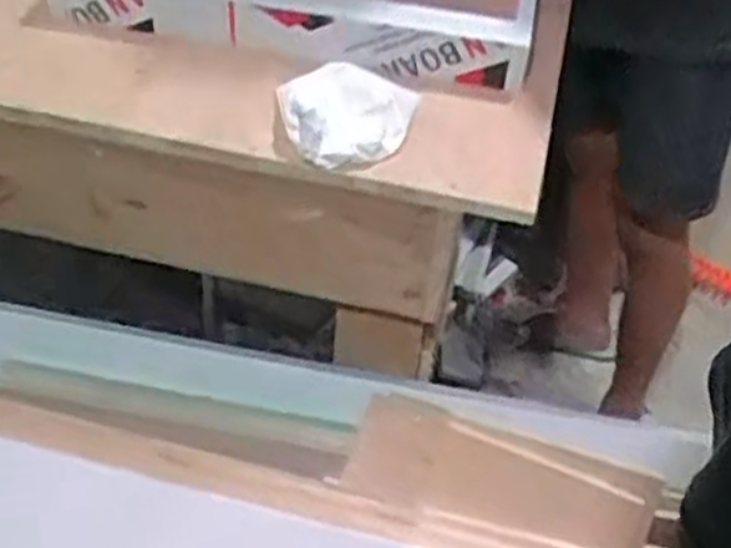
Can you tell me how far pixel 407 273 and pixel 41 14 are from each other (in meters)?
0.47

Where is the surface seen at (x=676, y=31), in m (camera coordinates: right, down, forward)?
(0.361, -0.281, 1.143)

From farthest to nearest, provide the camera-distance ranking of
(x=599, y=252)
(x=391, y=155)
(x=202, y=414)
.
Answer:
1. (x=599, y=252)
2. (x=202, y=414)
3. (x=391, y=155)

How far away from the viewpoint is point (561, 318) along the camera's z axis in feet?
5.58

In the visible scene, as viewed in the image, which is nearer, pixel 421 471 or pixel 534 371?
pixel 421 471

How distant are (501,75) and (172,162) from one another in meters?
0.35

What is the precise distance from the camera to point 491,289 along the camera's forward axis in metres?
1.73

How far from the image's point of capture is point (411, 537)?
1081 millimetres

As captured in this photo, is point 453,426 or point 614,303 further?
point 614,303

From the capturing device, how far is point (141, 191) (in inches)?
40.46

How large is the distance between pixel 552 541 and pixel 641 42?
1.896 ft

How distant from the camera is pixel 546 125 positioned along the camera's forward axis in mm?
1005

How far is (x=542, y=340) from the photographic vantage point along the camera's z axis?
1710mm

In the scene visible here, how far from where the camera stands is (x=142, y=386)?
1.21 m

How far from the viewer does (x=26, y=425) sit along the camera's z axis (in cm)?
113.3

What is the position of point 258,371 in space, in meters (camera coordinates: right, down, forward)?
(-0.131, 0.120, 1.202)

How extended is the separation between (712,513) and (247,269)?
2.327 ft

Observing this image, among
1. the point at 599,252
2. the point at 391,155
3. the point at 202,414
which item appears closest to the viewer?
the point at 391,155

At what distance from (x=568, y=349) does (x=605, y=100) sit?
582 mm

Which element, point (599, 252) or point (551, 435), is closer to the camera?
point (551, 435)

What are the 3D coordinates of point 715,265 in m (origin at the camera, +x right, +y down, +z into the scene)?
(0.715, -0.017, 2.015)

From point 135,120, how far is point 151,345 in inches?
13.40

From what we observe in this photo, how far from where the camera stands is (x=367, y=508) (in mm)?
1076
